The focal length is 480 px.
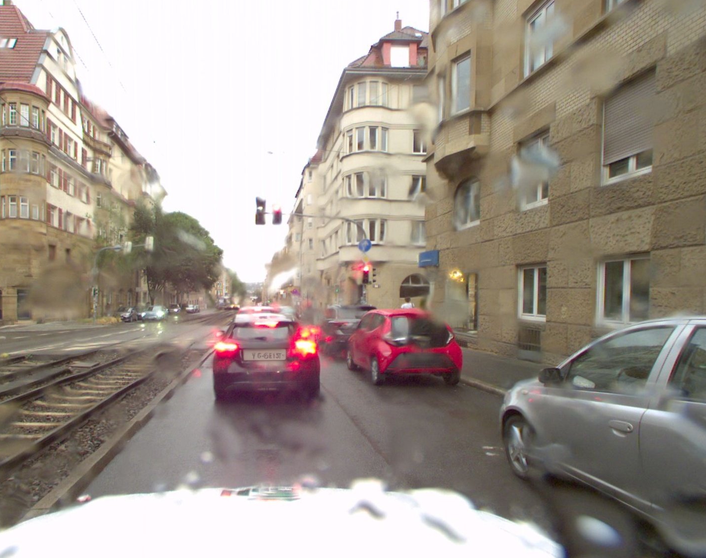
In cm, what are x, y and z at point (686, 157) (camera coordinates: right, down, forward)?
(506, -186, 899)

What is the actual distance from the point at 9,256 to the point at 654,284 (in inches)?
1414

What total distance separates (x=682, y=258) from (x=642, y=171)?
198 cm

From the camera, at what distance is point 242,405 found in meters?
7.33

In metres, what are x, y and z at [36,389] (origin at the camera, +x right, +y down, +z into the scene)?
(-5.57, 1.92, 7.47)

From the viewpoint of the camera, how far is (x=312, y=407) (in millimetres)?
7407

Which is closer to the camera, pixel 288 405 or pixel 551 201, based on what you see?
pixel 288 405

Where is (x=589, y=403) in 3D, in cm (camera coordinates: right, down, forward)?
(160, 87, 377)

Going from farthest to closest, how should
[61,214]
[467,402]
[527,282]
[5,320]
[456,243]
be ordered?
[61,214], [5,320], [456,243], [527,282], [467,402]

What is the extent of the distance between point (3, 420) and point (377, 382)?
6.43 meters

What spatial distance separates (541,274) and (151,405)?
1012 centimetres

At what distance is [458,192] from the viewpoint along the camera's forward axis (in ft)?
58.6

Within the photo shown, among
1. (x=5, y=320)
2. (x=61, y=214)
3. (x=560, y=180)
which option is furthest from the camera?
(x=61, y=214)

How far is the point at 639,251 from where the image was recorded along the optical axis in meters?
9.99

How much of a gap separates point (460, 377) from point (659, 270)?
145 inches

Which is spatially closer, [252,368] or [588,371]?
[588,371]

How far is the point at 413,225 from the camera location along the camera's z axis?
36.4 meters

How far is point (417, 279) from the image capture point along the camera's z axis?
40982 mm

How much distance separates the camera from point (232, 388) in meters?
7.30

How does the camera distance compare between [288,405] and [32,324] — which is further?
[32,324]

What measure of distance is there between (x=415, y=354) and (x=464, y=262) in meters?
8.08

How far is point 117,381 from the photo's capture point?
954 centimetres

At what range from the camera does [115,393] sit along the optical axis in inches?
286
